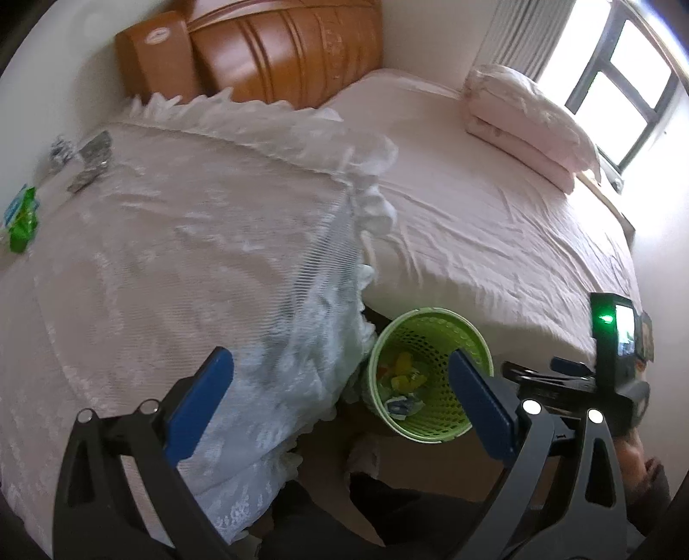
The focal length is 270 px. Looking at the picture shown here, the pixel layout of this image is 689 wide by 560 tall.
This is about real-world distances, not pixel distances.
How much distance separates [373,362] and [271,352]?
299 mm

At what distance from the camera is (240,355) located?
0.540 feet

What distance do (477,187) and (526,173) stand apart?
42.1 centimetres

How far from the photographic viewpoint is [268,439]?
322 millimetres

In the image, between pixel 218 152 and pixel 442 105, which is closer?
pixel 218 152

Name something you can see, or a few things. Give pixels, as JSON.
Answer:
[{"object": "green snack packet", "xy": [24, 218]}, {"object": "white lace tablecloth", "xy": [172, 267]}, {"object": "wooden headboard", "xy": [276, 52]}]

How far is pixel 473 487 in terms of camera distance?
0.770 m

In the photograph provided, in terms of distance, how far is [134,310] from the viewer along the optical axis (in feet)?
0.547

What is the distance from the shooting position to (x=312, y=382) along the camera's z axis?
0.392 metres

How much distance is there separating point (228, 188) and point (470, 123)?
116.0 cm

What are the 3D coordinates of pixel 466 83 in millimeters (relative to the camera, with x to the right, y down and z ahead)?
(688, -1071, 1017)

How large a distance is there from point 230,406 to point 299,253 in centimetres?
12.6

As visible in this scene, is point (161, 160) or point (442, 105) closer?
point (161, 160)

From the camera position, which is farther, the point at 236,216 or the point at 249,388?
the point at 236,216

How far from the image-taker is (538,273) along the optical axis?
646mm

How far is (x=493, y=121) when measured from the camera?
0.850 metres

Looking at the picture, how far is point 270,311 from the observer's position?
0.596ft

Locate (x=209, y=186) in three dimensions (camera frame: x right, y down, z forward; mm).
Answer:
(-128, -94, 229)
